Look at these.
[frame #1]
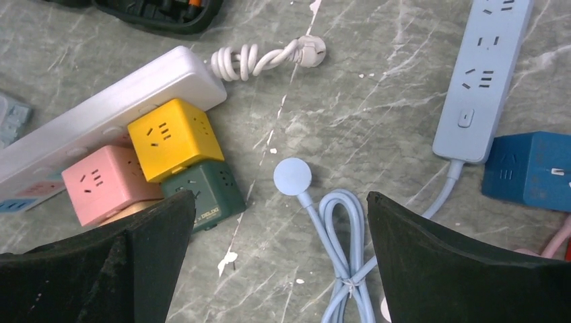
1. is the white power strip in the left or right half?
left
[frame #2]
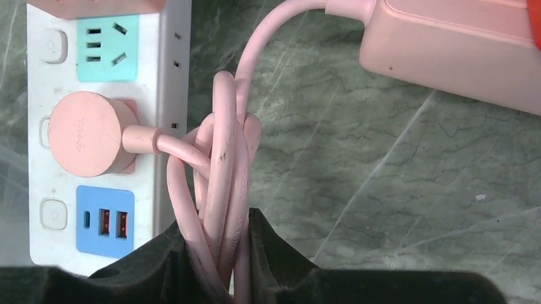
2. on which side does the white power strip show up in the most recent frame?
left
